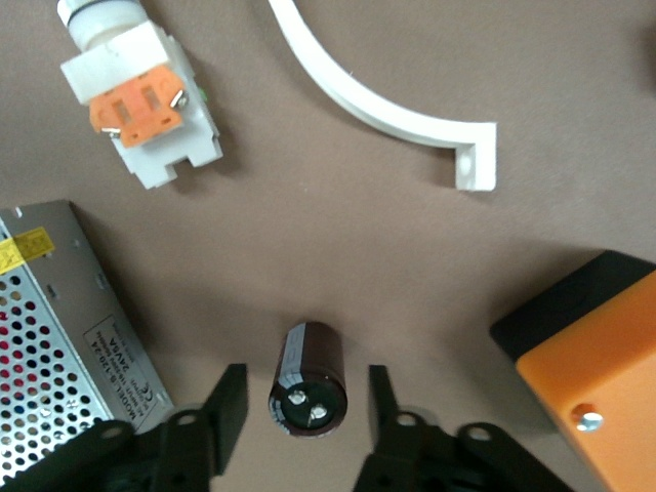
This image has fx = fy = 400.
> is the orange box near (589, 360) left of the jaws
no
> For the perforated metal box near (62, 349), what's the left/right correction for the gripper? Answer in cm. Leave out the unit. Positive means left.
+9.1
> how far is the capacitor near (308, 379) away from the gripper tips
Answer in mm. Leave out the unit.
26
